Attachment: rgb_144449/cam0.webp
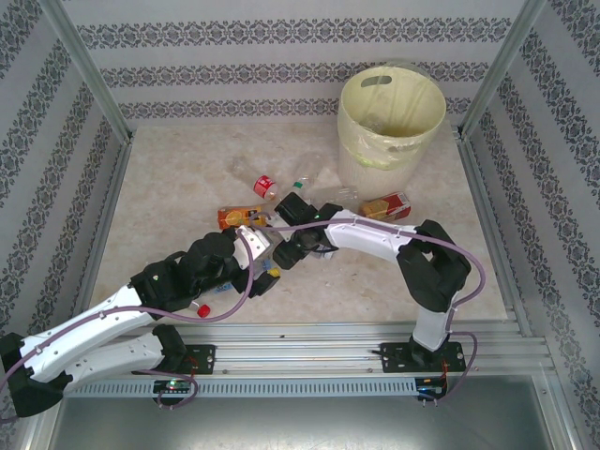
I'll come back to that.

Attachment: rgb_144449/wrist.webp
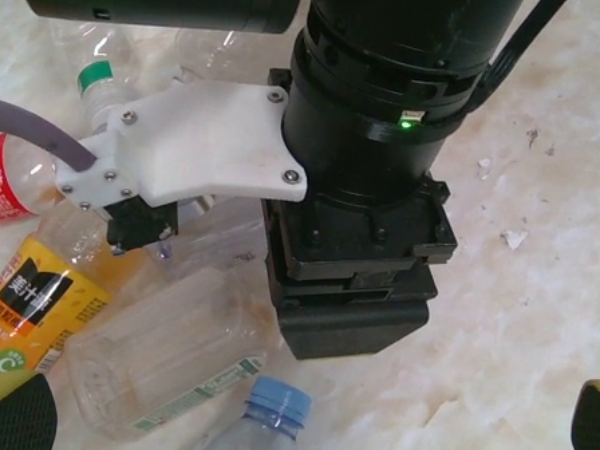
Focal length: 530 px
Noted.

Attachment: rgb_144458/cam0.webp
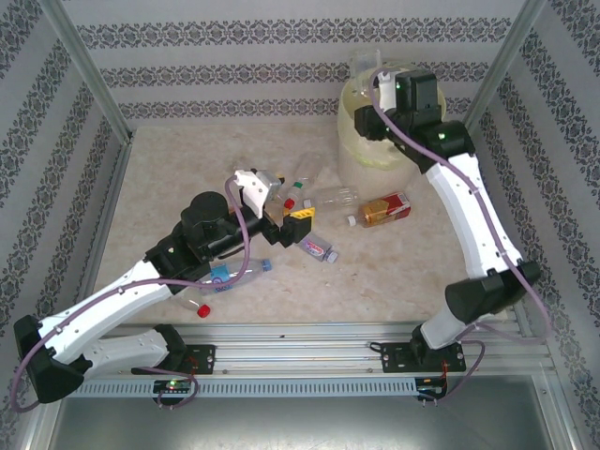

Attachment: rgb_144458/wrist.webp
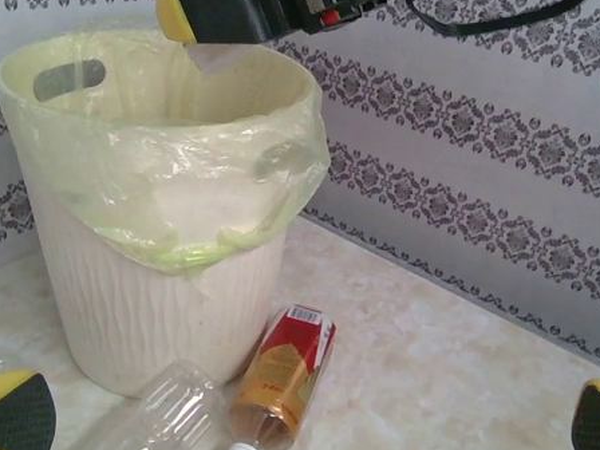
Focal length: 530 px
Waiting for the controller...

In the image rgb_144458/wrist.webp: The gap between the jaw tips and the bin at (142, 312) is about 14.9 in.
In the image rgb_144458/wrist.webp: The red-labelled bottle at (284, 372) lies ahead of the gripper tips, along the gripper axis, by 11.7 in.
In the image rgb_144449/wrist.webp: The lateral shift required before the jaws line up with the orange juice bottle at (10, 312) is 6.5 in left.
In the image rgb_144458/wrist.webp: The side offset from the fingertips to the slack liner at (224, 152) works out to 2.4 in left.
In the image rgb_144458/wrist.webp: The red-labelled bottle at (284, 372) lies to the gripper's left.
